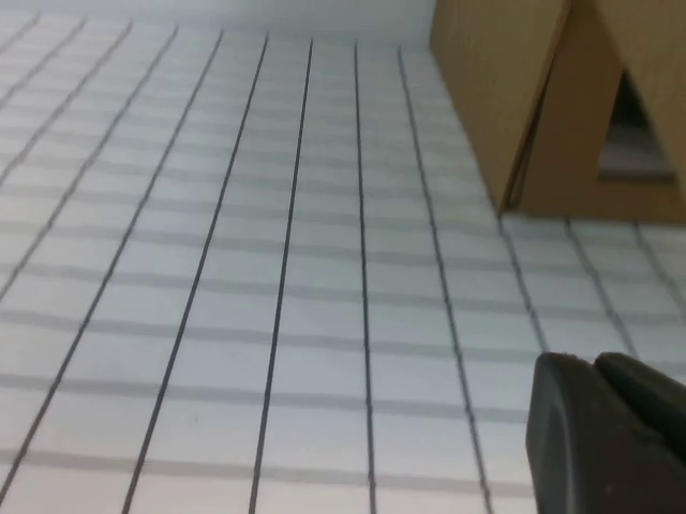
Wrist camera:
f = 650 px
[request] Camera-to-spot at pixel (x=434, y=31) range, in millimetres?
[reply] 673 millimetres
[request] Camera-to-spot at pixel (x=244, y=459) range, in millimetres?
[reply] 272 millimetres
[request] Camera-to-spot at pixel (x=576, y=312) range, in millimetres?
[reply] 373 millimetres
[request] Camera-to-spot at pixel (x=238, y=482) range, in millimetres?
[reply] 264 millimetres
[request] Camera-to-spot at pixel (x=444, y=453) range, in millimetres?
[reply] 285 millimetres
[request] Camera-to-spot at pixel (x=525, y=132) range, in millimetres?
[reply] 412 millimetres
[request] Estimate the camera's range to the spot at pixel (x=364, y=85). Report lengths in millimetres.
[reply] 615 millimetres
